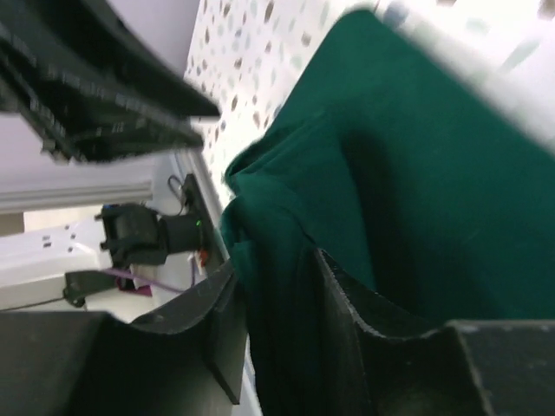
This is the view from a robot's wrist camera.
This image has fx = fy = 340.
Input: Out of point x=86, y=113 and the drape near x=434, y=173, which one is the farther away?
Output: Point x=86, y=113.
Input: So how far is point x=95, y=81 from the drape near x=434, y=173?
Output: 7.3 inches.
Input: Estimate how far from the lens point x=256, y=188 is.
Output: 5.5 inches.
Input: how much further back is point x=466, y=232 compared to point x=297, y=288
Output: 1.0 inches.
Input: Need to know the nearer one: point x=379, y=301 or point x=137, y=80.
Output: Point x=379, y=301.
